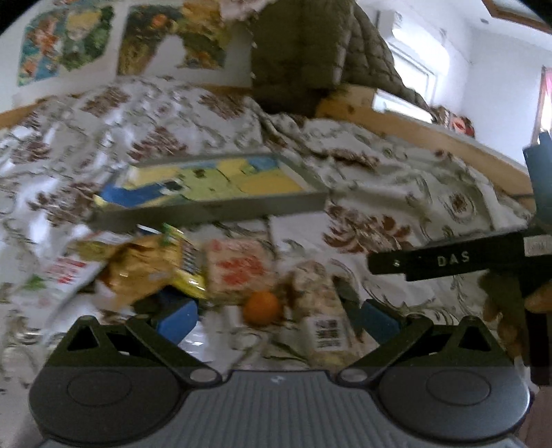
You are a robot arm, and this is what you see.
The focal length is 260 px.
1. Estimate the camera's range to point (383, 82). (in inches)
About 30.9 inches.
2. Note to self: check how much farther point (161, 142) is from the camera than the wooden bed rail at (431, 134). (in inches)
About 3.9 inches.
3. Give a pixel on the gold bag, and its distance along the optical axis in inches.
(137, 272), 7.7 inches
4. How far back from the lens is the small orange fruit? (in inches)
About 9.2 inches.
